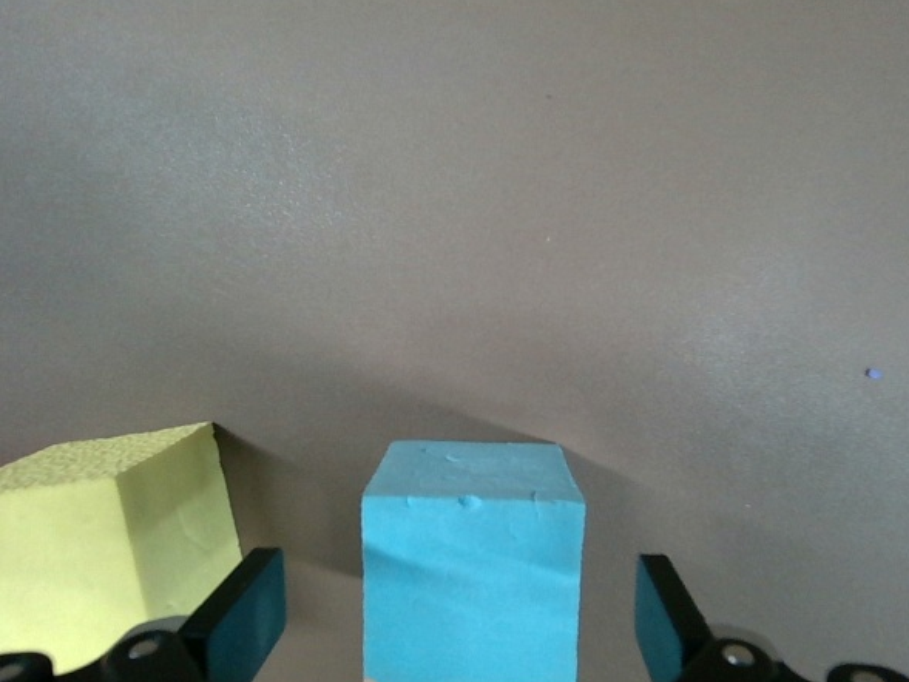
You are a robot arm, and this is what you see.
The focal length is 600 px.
Which way, right or left, should the yellow block seen at [118, 533] be pushed, as seen from the camera, to bring it to the middle of the picture?
A) left
B) right
Answer: B)
Scanning the image column by column from left to right, which do you reach first, the light blue block seen at [471, 525] or the yellow block seen at [118, 533]?
A) the light blue block
B) the yellow block
Answer: B)
